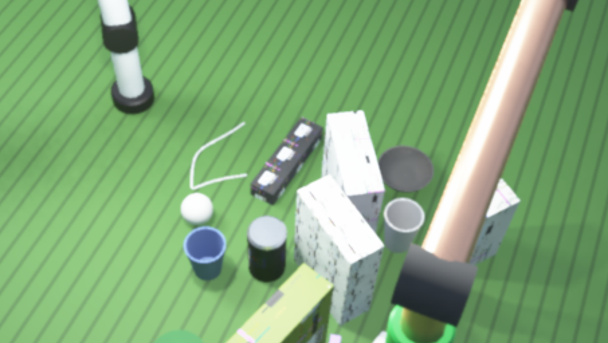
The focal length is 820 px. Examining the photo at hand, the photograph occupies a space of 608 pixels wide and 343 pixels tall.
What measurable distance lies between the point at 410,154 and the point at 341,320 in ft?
1.269

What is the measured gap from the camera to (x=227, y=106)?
5.462 feet

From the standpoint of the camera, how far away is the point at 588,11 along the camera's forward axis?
187.6 centimetres

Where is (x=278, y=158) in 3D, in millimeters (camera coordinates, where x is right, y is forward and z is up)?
(-48, 1546, 24)

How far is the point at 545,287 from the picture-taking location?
56.92 inches

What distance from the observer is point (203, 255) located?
1446 mm

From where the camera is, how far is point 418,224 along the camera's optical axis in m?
1.438

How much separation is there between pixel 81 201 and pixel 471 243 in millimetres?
1001

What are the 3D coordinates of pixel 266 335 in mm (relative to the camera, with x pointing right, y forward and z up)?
(-50, 1082, -219)

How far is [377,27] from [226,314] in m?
0.764

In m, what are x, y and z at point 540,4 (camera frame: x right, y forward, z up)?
(0.224, 0.776, 0.159)

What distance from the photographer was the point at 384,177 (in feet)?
5.121

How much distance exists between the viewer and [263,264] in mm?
1375

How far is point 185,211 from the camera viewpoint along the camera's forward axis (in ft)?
4.787

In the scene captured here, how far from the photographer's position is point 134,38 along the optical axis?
4.876ft
